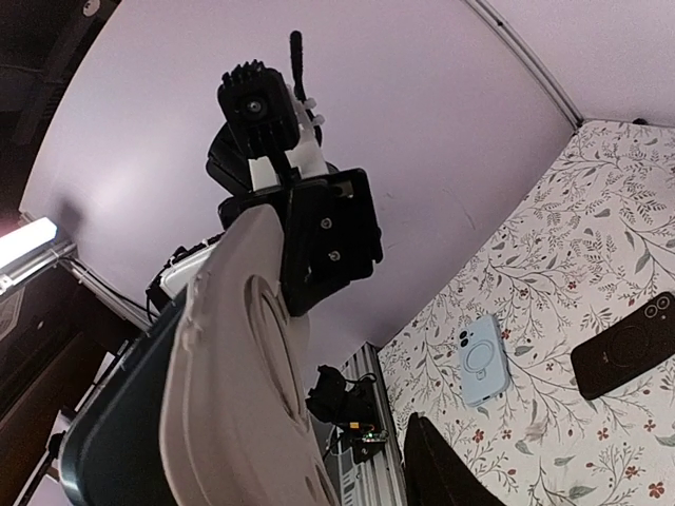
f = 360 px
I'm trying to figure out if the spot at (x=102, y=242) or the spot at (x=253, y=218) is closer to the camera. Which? the spot at (x=253, y=218)
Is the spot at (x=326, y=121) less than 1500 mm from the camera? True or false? true
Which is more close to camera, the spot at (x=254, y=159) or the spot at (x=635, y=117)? the spot at (x=254, y=159)
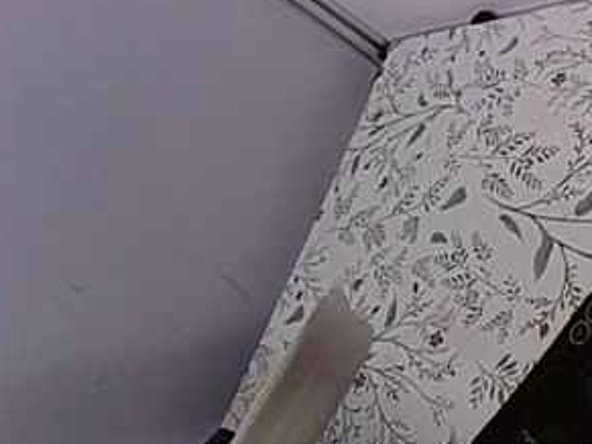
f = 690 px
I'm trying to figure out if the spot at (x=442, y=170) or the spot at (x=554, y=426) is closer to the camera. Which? the spot at (x=554, y=426)
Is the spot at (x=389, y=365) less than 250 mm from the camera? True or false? false
